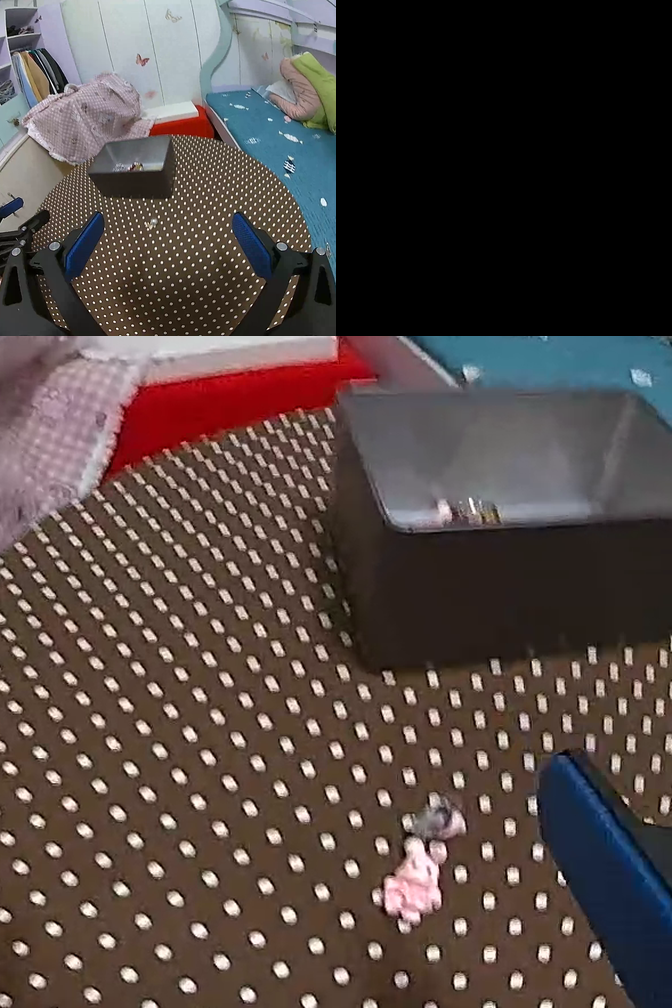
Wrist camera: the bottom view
How far back from the lens is the dark rectangular box at (534, 575)? Tell me briefly. The camera is 23.1 centimetres from the dark rectangular box at (534, 575).
Based on this photo, what's the distance between the point at (499, 753) and the dark rectangular box at (534, 575)? Tell me briefly. Around 6.1 centimetres, point to point.
How far away does the point at (410, 1004) sit from the point where this was shot? Tell me briefly. Somewhere near 17.8 centimetres.
Am I right that the point at (57, 349) is closer to the camera than the point at (301, 861), or not? No
